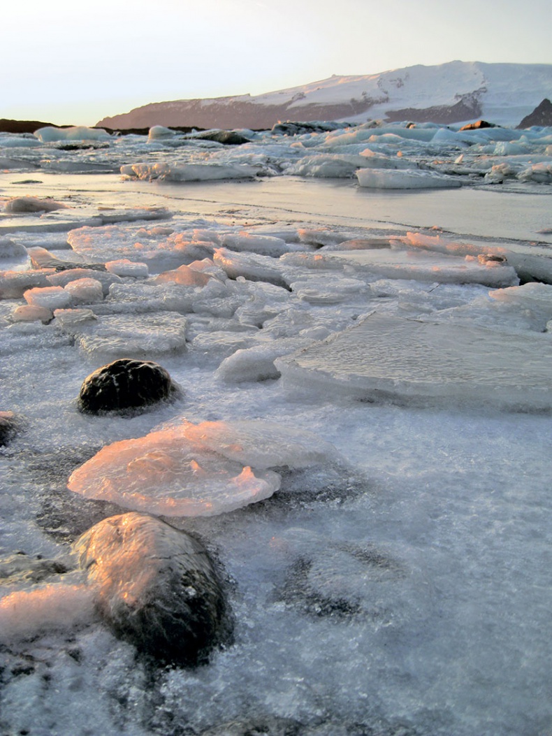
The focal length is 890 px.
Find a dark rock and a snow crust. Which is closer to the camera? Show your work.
Dark rock: at (155, 587), depth ≈ 136.6 cm
Snow crust: at (198, 467), depth ≈ 173.5 cm
Compare the depths: 136.6 < 173.5
Answer: dark rock
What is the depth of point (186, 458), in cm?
176.7
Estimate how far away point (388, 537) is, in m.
1.61
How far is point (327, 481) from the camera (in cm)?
179.4
